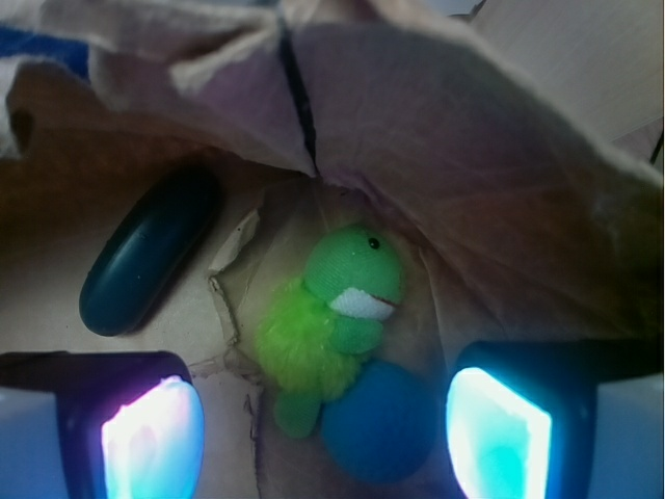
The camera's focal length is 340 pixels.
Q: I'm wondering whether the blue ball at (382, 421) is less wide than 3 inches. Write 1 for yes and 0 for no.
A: 1
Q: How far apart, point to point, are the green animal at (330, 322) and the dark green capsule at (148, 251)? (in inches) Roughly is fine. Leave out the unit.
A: 3
